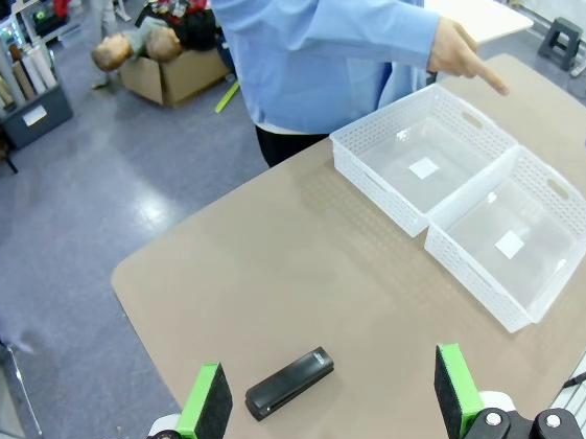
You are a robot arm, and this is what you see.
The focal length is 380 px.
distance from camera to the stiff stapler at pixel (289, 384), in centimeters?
43.3cm
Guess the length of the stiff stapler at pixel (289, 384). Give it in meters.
0.118m
